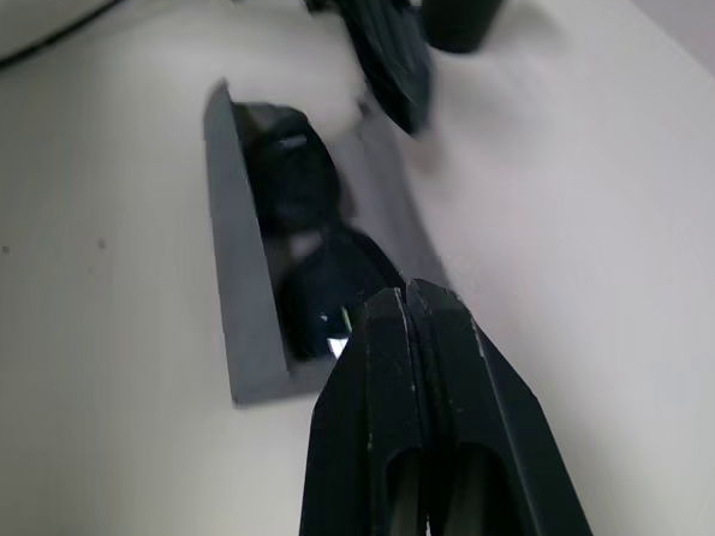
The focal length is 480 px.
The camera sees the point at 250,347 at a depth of 180 millimetres.
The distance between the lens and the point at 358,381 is 68 millimetres.
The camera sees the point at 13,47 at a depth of 279 millimetres.
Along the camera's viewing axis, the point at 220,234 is 209 millimetres out.
